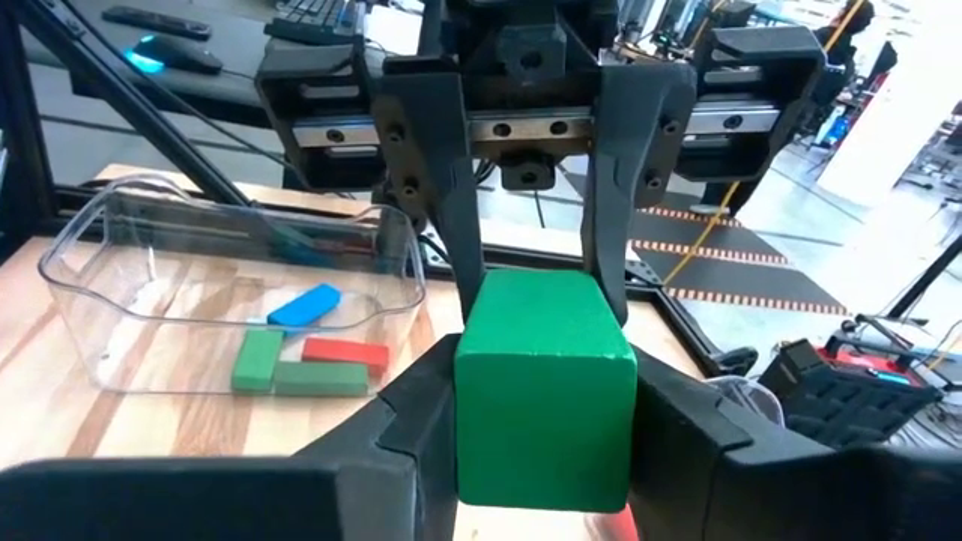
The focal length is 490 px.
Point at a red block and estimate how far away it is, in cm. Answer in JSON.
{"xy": [325, 350], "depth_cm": 43.0}
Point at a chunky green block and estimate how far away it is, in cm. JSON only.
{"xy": [546, 365], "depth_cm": 8.1}
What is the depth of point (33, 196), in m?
0.454
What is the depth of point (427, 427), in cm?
6.8
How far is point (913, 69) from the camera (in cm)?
447.2
